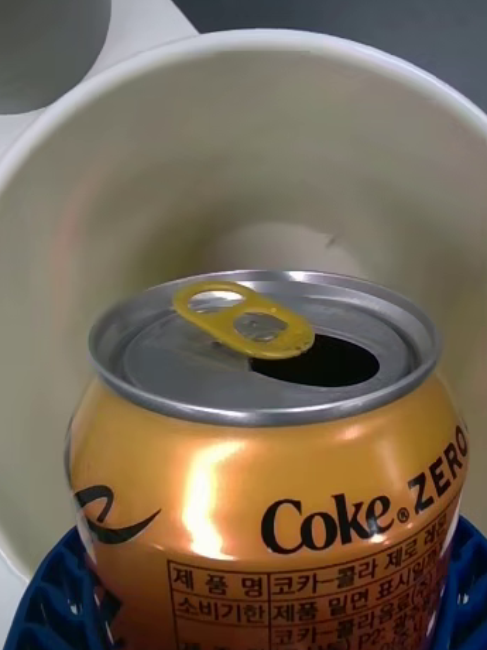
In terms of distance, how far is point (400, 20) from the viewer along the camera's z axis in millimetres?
492

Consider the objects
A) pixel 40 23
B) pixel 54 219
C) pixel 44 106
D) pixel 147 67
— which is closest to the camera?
pixel 147 67

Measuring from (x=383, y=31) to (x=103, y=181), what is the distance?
1.281 ft

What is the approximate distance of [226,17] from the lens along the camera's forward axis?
0.483 metres

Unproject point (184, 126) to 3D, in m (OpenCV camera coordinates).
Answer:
(-0.021, -0.072, 0.203)

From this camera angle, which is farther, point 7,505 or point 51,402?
point 51,402

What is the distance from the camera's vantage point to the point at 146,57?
0.531 feet

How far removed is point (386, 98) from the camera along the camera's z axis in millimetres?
174

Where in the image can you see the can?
[264, 495]

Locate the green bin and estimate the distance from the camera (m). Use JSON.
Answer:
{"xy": [67, 199], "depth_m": 0.205}

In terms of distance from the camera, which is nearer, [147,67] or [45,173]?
[147,67]

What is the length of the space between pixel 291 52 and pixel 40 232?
0.352 feet

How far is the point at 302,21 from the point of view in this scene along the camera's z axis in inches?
19.18

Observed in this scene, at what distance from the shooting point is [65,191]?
201 millimetres

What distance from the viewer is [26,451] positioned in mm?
204

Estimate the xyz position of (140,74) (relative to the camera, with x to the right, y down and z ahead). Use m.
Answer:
(-0.030, -0.074, 0.165)

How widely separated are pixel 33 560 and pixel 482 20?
1.820 feet

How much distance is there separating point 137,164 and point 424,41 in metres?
0.395

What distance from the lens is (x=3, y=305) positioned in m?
0.200
